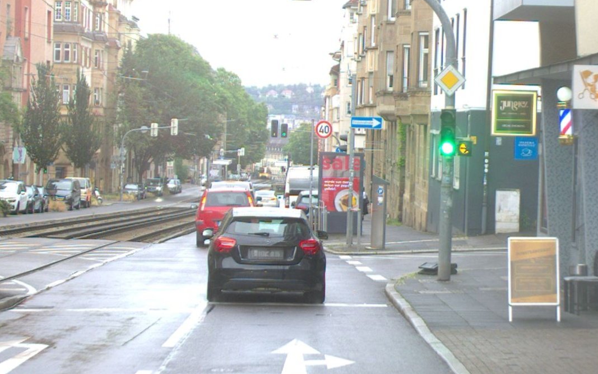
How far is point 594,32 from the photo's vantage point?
2559 cm

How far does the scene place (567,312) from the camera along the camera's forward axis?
25.8m

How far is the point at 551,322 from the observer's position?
77.6 feet

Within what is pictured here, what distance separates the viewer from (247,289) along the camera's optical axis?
1092 inches

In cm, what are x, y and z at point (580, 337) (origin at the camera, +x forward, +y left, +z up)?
(2169, -319, -169)

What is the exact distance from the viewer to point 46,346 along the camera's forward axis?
20.4m

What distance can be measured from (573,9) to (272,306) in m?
6.12

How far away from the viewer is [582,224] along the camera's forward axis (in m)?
29.9

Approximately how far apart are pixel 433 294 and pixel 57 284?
677cm

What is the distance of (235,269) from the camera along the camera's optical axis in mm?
27749

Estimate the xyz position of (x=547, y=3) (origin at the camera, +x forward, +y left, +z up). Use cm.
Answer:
(2578, -334, 244)

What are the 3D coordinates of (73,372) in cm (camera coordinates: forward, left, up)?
(1760, 206, -168)

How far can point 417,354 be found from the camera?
19.7 m

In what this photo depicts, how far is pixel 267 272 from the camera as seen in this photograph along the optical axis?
27.7 meters

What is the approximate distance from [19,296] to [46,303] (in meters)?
1.11
